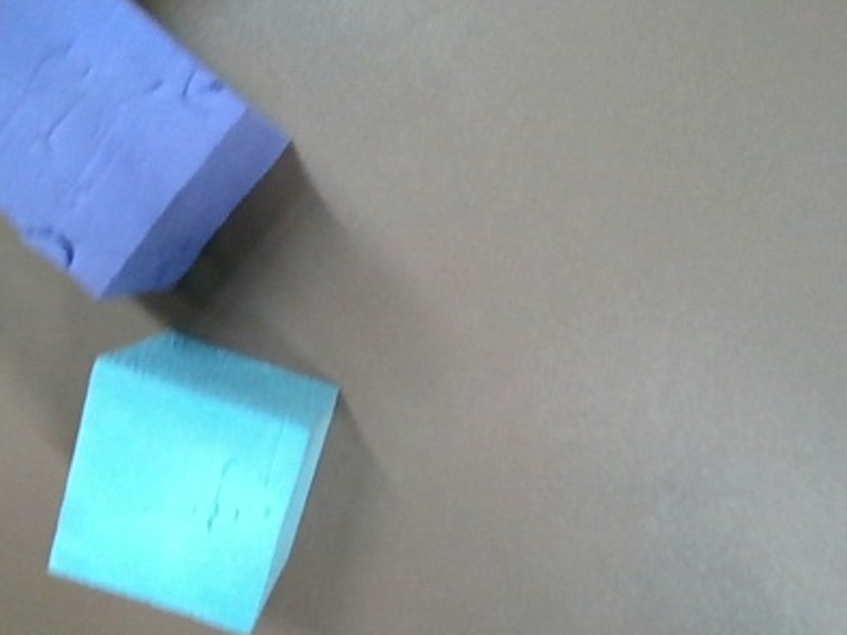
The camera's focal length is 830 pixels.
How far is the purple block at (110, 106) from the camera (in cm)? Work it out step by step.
Actual span ≈ 6.0 cm
Endpoints: (12, 222), (170, 37)
Span in the image = sqrt((170 - 12)^2 + (222 - 37)^2) = 243 px
Distance = focal length * actual span / span in the image = 830 * 6.0 / 243 = 20.5 cm
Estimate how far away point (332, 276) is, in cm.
26.0
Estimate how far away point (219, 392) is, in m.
0.22
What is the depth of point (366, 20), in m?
0.24
